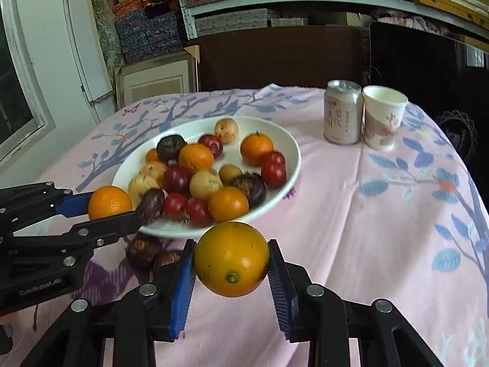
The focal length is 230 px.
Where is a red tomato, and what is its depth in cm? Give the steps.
Position in the image: (272, 172)
Endpoints: (273, 161), (273, 188)
Apparent span = 188 - 161 = 27 px
Real span ≈ 3.0 cm
Depth = focal length * real span / apparent span = 230 * 3.0 / 27 = 25.6 cm
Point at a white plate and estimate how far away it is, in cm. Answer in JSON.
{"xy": [170, 232], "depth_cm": 21.0}
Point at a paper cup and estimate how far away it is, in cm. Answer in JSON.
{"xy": [383, 103], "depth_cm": 25.3}
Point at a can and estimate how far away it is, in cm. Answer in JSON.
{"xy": [344, 100], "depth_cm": 29.0}
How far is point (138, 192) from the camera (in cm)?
26.1
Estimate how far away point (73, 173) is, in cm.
40.9
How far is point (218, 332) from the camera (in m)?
0.17
